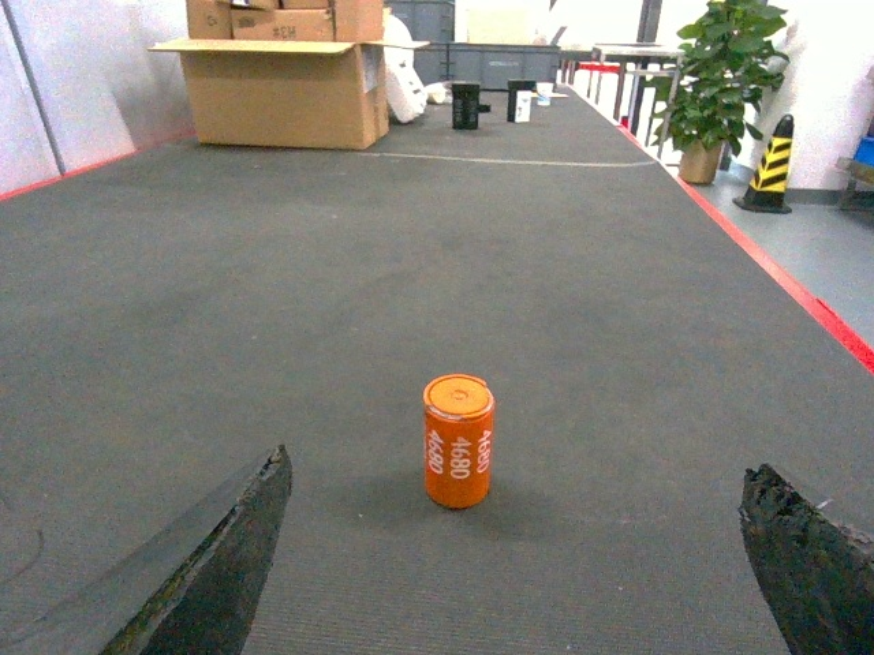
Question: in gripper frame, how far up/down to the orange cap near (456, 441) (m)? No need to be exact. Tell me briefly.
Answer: Go 0.15 m down.

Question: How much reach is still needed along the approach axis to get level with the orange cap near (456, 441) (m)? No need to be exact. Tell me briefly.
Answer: 0.18 m or so.

